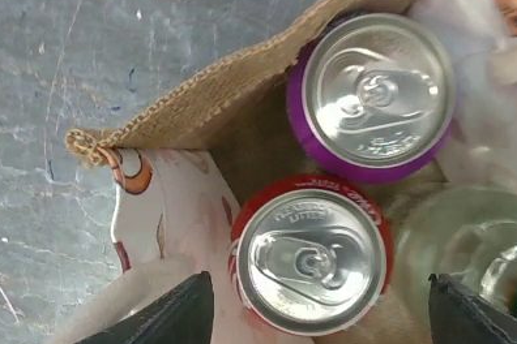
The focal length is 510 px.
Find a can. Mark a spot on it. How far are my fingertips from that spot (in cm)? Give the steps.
Where the fingertips would meet: at (320, 291), depth ≈ 14.9 cm
Can: at (371, 94), depth ≈ 18.1 cm
Ahead = object depth - fingertip depth = 18.1 - 14.9 = 3.2 cm
Right of the fingertips ≈ 1.8 cm
Down from the fingertips ≈ -6.6 cm
Straight-line distance = √(ahead² + right² + down²) = √(3.2² + 1.8² + (-6.6)²) = 7.6 cm
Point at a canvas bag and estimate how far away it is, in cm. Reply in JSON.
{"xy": [219, 111], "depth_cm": 17.2}
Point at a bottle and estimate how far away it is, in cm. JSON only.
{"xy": [487, 237], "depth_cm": 16.7}
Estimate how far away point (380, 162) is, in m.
0.18
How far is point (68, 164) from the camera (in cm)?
29.1
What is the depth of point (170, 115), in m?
0.15
